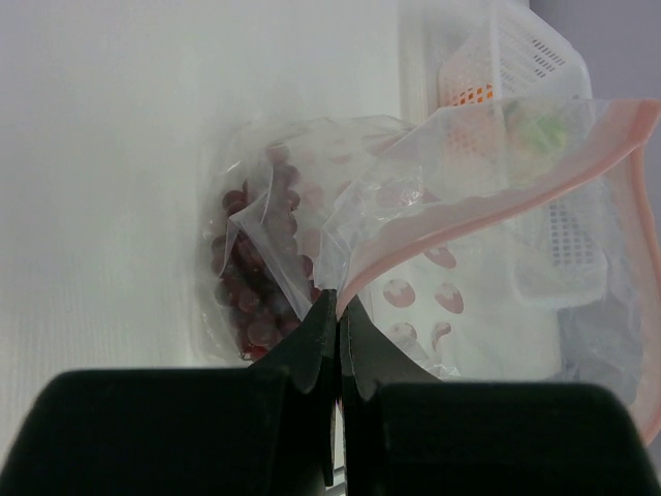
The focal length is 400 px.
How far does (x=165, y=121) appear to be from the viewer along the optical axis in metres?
0.305

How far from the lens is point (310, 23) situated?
1.318 feet

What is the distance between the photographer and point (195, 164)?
1.043 ft

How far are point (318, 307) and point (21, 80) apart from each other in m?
0.262

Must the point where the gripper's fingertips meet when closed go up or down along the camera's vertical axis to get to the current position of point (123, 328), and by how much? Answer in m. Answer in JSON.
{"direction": "down", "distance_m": 0.036}

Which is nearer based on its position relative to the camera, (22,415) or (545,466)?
(545,466)

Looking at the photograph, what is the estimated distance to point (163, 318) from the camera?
29.3 centimetres

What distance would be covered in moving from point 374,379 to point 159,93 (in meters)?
0.305

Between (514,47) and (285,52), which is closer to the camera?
(285,52)

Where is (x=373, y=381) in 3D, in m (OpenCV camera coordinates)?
(0.007, 0.024, 0.074)

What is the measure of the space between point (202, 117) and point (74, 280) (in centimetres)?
15.5

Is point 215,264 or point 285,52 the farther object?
point 285,52

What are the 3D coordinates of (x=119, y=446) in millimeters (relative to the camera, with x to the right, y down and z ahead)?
(-17, 15, 31)

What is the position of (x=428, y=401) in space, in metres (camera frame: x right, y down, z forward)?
(0.008, 0.012, 0.033)

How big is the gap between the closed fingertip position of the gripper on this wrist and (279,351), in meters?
0.061

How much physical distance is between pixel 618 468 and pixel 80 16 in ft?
1.186

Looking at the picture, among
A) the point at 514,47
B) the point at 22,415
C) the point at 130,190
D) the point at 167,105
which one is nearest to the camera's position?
the point at 22,415

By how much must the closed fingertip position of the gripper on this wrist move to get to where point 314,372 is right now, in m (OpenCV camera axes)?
(-0.005, 0.004, -0.073)

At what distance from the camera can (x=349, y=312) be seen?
12.1cm

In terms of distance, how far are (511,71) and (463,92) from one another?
14.9 cm

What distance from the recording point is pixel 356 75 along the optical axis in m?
0.436

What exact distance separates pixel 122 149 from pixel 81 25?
0.286ft

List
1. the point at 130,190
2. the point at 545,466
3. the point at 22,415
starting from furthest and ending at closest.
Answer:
the point at 130,190 > the point at 22,415 > the point at 545,466

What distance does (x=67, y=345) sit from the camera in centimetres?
25.5

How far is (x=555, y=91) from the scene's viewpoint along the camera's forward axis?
0.598m

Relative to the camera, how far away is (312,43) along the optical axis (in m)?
0.401

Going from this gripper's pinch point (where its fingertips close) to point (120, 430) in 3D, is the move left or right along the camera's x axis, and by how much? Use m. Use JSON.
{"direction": "left", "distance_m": 0.018}
